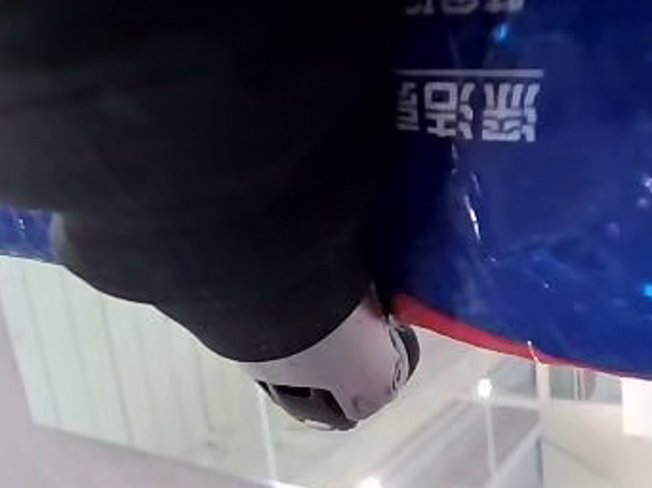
From the camera's point of view, is point [298, 328] more than 1 inch away?
1) No 2) Yes
-> 2) Yes
Check whether the distance from the camera to point [81, 107] exceeds 5 inches.
1) Yes 2) No
-> 2) No
Order point [546, 271] and point [523, 439] by distance to the camera: which is closest?
1) point [546, 271] 2) point [523, 439]
-> 1) point [546, 271]
Give the depth of point [553, 46] relative to the camera.
1) 1.7 inches 2) 2.5 inches
-> 2) 2.5 inches
What's the distance between point [81, 107] and point [523, 439]?
1) 41.9 inches 2) 21.3 inches 3) 10.8 inches
-> 3) 10.8 inches
Point [620, 197] — depth?
1) 2.4 inches 2) 0.6 inches 3) 1.2 inches 4) 4.7 inches
-> 1) 2.4 inches
distance camera point [601, 393]
1) 14.3 inches 2) 9.8 inches
-> 2) 9.8 inches
Judging from the image, how far is point [553, 46] from point [546, 271]?
1) 0.2 inches 2) 1.0 inches 3) 0.5 inches
-> 2) 1.0 inches
